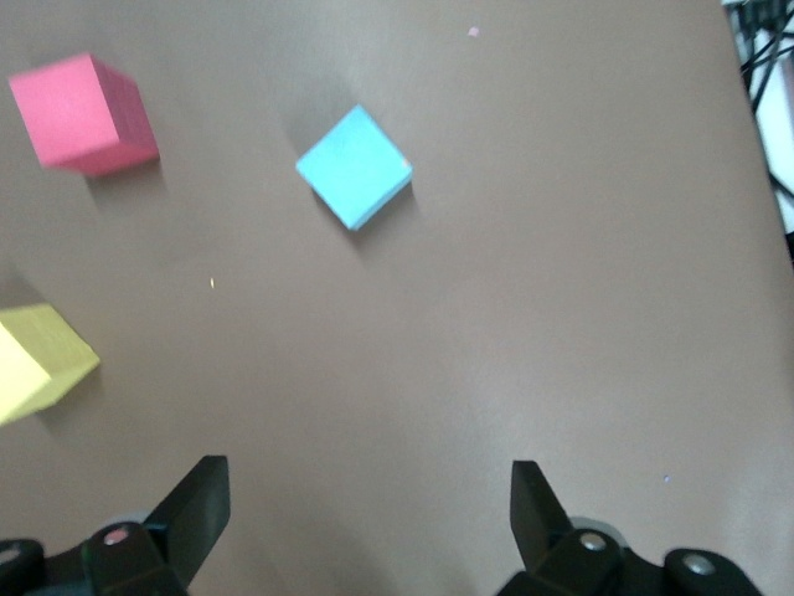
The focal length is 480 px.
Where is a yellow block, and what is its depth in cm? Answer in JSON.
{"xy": [39, 360], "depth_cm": 35.4}
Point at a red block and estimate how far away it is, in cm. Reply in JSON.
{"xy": [84, 112], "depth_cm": 32.8}
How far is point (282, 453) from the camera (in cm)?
42.7
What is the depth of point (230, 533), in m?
0.437
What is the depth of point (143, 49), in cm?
37.9
